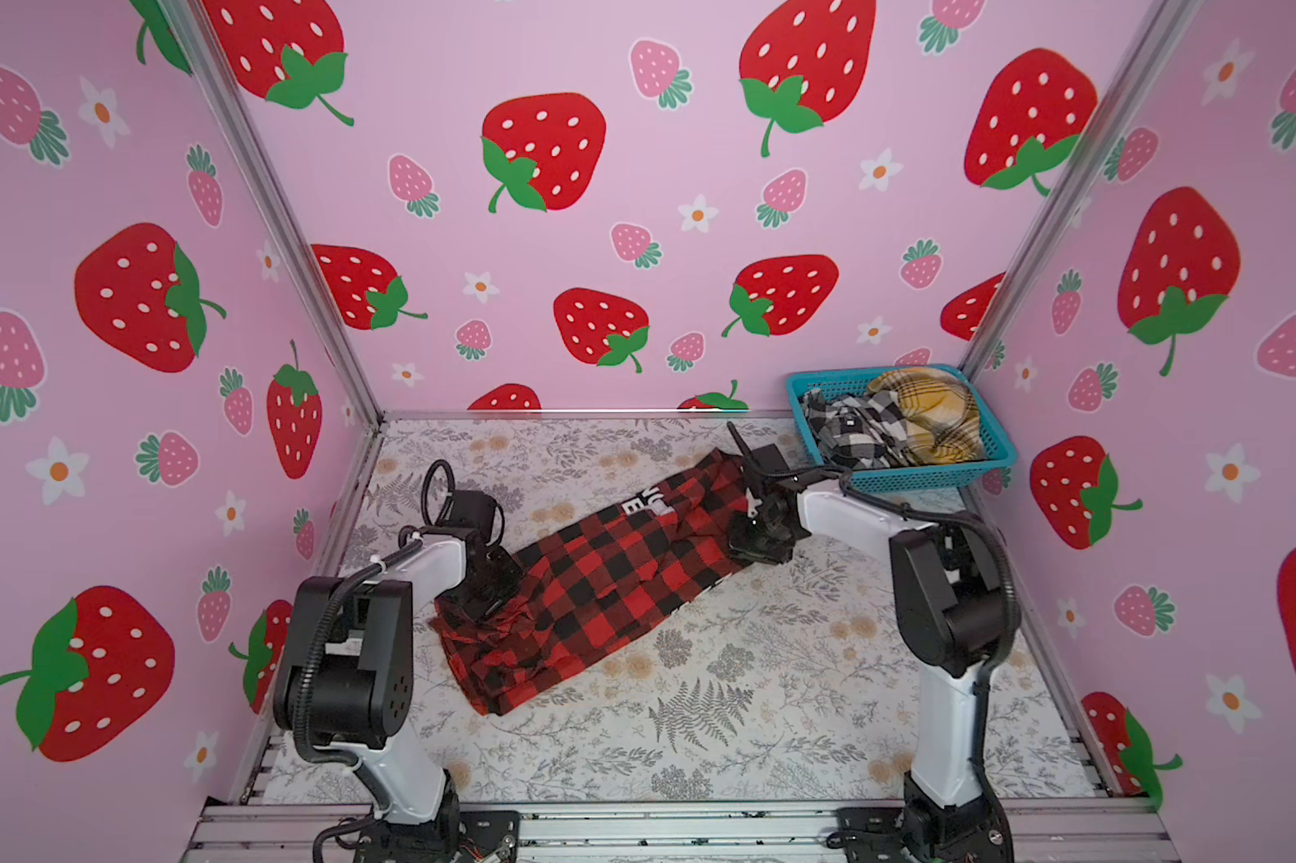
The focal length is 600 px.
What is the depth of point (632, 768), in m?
0.814
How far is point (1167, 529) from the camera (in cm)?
84.6
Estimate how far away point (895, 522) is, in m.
0.611
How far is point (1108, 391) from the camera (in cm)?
84.5
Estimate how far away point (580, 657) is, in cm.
89.5
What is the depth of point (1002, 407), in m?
1.103
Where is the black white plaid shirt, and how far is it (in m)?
(867, 431), 1.079 m
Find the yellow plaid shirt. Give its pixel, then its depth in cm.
(941, 417), 109.0 cm
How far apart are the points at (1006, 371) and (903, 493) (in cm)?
28.8
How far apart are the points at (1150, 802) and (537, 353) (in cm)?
115.3
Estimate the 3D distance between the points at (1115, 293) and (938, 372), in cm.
33.5
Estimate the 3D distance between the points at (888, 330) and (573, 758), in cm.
91.8
